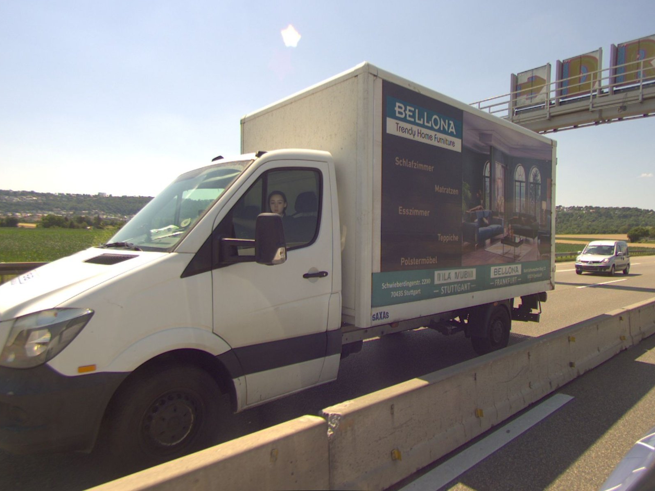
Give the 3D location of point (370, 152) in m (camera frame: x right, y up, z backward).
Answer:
(0.42, 0.89, -4.01)

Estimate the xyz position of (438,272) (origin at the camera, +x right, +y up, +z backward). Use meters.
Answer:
(1.15, -0.27, -4.22)

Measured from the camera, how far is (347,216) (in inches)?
149

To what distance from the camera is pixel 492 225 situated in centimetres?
491

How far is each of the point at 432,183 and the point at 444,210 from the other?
1.10ft

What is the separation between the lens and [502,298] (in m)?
5.13

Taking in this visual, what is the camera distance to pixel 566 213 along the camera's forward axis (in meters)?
6.28

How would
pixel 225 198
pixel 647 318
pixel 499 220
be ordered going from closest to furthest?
pixel 225 198
pixel 499 220
pixel 647 318

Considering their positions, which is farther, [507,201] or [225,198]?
[507,201]

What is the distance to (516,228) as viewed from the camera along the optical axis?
5.36 metres

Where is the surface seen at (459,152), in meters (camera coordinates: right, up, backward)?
(1.44, 0.97, -4.44)

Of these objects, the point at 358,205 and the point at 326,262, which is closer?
the point at 326,262

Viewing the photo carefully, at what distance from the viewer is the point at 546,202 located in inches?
237

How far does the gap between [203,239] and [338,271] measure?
3.98 ft

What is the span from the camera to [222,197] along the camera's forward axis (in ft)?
15.3

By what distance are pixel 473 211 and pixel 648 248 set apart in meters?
68.9

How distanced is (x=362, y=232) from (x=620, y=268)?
22.3 meters

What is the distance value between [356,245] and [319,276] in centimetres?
51

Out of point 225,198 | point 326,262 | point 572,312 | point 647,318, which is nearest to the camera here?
point 326,262

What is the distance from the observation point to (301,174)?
3.40 meters

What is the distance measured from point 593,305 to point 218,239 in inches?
390

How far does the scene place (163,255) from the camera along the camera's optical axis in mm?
3424
